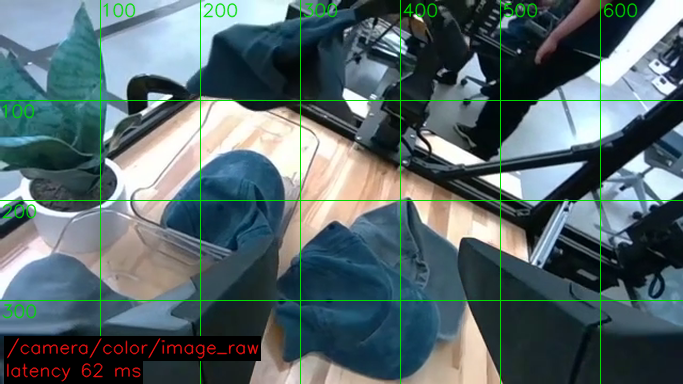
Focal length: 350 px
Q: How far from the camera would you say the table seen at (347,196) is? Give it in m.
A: 0.646
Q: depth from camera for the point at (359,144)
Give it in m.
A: 0.750
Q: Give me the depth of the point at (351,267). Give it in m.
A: 0.465
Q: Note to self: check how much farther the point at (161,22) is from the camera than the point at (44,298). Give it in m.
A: 2.148
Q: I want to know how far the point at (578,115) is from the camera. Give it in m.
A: 3.602
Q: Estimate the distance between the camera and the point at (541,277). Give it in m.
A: 0.078
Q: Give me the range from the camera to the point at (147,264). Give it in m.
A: 0.436
